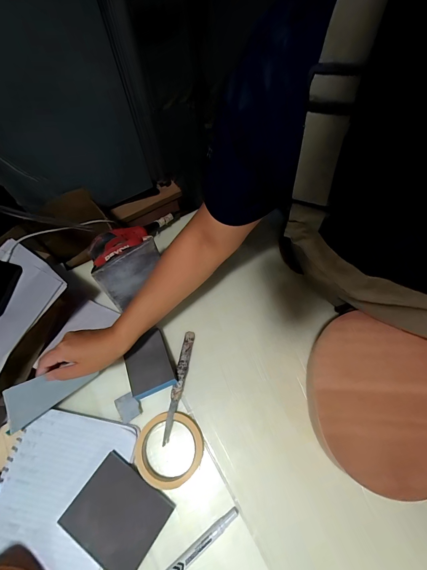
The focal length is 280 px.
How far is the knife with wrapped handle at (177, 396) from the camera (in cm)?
45.7
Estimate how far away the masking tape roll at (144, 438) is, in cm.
41.5
